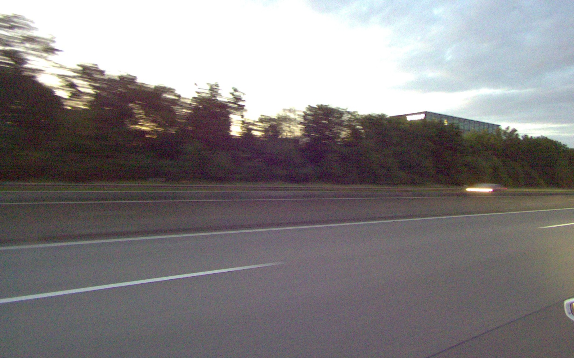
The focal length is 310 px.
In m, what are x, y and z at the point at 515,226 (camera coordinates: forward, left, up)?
(11.31, -8.44, -1.68)

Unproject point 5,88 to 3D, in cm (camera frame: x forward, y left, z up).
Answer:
(2960, 2724, 841)

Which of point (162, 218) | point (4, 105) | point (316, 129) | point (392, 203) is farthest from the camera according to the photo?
point (316, 129)

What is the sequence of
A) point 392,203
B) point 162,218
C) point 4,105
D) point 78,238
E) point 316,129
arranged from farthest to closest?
1. point 316,129
2. point 4,105
3. point 392,203
4. point 162,218
5. point 78,238

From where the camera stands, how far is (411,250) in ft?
22.3

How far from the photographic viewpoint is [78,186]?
23.5 metres

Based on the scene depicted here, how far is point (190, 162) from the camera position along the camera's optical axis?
33.1 m

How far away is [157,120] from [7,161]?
47.3 ft

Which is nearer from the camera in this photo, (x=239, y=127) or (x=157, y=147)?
(x=157, y=147)

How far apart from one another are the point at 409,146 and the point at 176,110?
4197cm

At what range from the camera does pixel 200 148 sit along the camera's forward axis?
34.8 metres

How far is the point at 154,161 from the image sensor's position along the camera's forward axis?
110 ft

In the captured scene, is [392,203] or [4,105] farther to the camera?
[4,105]

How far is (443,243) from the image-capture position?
7.81m

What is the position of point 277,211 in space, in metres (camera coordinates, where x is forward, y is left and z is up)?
(10.39, 0.31, -1.06)

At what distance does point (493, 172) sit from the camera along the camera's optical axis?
70194 millimetres

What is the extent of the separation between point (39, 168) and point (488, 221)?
110 feet

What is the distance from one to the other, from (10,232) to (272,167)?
32813mm

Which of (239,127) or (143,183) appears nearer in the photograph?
(143,183)

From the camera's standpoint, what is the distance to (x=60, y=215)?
7327 millimetres

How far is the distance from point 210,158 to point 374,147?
92.1 feet

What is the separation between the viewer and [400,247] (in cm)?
725

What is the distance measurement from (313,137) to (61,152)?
30121mm
